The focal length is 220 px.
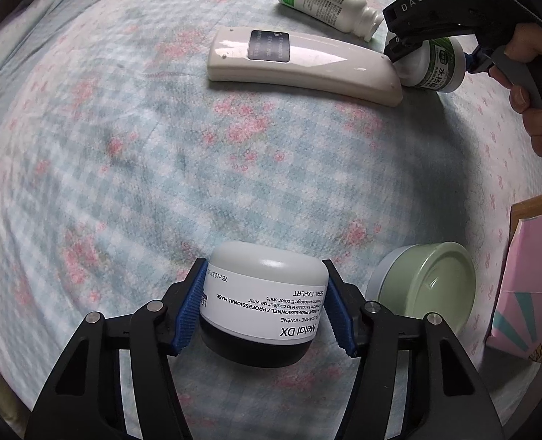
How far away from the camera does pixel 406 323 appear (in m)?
0.070

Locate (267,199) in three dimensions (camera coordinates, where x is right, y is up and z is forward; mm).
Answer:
(-2, 11, 123)

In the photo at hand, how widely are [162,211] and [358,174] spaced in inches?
4.69

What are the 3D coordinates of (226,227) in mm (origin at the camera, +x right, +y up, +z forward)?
(-24, -4, 119)

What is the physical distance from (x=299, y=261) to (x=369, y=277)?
66mm

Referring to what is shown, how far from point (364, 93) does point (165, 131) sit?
0.465 ft

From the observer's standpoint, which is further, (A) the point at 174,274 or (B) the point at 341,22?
(B) the point at 341,22

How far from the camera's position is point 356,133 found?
133 millimetres

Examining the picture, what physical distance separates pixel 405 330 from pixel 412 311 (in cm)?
2.7

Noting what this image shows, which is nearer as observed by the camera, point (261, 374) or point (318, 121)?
point (261, 374)

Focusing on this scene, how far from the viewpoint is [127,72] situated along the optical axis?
0.130 metres

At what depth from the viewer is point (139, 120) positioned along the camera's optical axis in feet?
0.410

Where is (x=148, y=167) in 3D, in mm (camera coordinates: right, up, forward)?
(-76, 32, 121)

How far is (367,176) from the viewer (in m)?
0.129

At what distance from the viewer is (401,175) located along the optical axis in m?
0.132

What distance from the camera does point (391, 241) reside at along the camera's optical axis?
0.125 meters

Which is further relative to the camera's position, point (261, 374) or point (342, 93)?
point (342, 93)

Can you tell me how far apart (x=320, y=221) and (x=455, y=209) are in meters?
0.120

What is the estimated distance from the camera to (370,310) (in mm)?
74

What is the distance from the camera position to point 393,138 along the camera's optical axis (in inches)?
5.33

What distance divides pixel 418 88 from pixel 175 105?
0.682 ft
